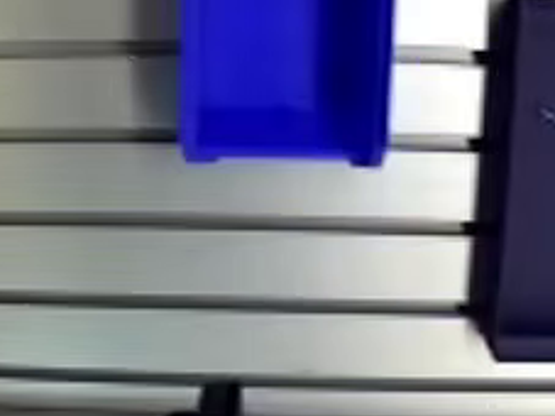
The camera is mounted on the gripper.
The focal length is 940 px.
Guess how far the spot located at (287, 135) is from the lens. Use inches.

19.7 in

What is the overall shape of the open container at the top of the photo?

Rectangular, like an open box

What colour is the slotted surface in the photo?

The slotted surface is silvery grey.

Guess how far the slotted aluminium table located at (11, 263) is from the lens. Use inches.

21.6 in

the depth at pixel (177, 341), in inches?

22.0 in

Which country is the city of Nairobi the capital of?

Kenya

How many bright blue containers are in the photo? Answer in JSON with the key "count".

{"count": 1}

